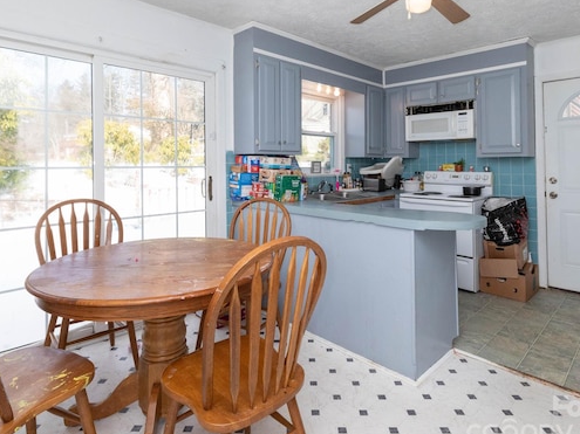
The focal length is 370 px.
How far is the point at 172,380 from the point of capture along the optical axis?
127 cm

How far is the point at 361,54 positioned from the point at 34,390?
3.79 meters

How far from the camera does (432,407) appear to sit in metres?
1.84

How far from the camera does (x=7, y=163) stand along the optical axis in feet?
7.50

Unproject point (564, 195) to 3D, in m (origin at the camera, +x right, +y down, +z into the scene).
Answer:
(2.61, -0.20, 3.48)

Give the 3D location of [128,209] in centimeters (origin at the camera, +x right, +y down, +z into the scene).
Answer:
(-119, -5, 278)

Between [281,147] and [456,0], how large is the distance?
5.60 ft

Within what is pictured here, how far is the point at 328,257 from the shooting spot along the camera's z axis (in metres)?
2.48

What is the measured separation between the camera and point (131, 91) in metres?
2.76

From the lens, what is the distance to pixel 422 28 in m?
3.16

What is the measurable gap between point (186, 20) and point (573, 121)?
11.6 feet

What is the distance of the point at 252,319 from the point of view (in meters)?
1.10

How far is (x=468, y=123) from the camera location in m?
3.75

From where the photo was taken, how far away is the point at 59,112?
246 cm

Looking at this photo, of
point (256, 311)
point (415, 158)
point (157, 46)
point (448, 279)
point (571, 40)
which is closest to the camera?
point (256, 311)

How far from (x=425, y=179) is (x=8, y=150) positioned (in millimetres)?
3863

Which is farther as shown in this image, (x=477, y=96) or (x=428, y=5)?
(x=477, y=96)

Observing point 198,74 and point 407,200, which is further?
point 407,200

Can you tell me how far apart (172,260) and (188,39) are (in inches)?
80.7

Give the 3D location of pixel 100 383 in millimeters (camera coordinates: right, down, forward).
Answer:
(-1056, 926, 2105)

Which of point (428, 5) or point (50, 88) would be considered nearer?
point (428, 5)

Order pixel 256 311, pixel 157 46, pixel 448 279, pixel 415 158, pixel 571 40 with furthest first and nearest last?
pixel 415 158
pixel 571 40
pixel 157 46
pixel 448 279
pixel 256 311

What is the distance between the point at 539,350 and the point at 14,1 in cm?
384
